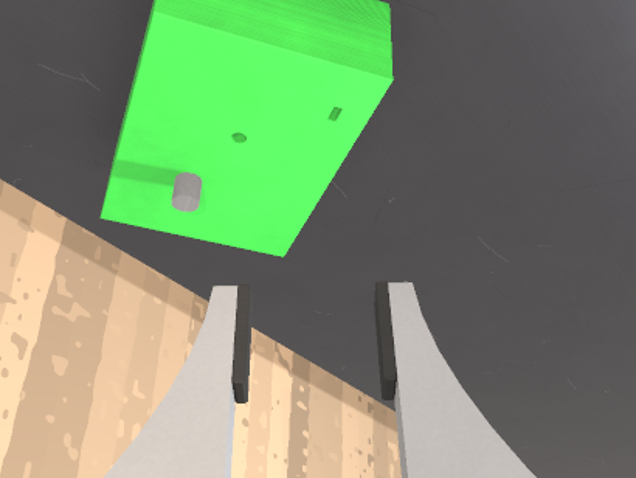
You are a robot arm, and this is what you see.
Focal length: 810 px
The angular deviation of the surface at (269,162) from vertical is 90°.
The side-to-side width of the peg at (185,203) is 1.5 centimetres.
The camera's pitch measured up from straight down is 56°.
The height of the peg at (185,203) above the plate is 1.6 centimetres.
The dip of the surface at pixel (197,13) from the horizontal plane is 90°.
